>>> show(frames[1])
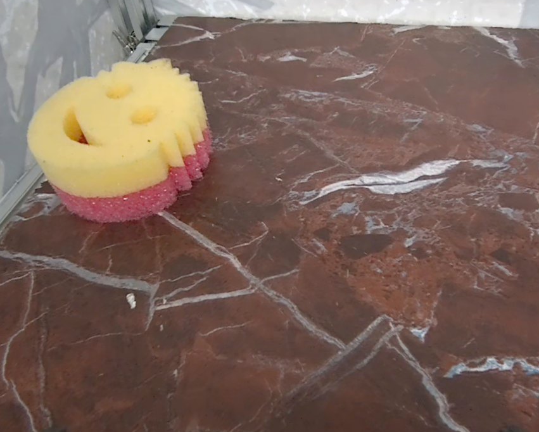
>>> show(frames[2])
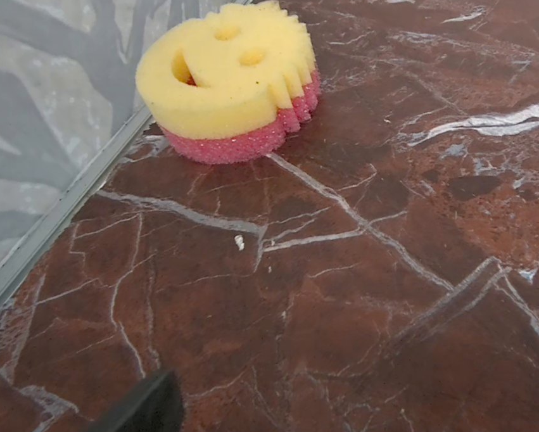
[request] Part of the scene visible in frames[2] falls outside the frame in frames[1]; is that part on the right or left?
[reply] left
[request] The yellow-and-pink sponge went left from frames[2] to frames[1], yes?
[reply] yes
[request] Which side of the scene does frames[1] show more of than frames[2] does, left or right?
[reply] right
